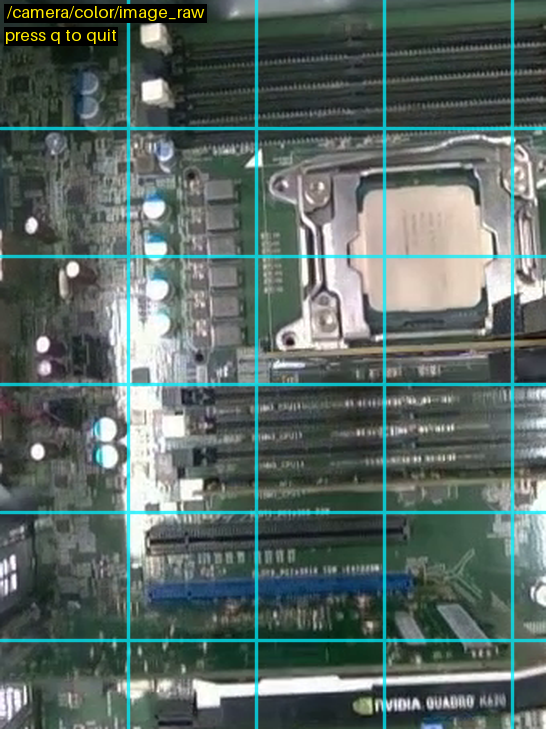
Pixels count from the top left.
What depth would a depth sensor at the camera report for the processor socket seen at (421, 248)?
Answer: Close to 0.220 m.
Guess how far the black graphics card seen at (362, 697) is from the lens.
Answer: Depth: 0.150 m.
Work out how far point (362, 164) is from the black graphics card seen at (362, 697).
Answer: ~0.170 m
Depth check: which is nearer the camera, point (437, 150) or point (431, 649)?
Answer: The closer one is point (431, 649).
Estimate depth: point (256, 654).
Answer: Somewhere near 0.160 m.
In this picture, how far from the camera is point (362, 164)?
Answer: I'd say 0.228 m.
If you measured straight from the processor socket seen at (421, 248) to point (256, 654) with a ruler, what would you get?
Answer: Looks like 0.141 m.
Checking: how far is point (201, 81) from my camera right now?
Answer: Close to 0.231 m.
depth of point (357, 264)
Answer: Point (357, 264) sits about 0.223 m away.
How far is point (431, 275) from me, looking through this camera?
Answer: About 0.220 m.
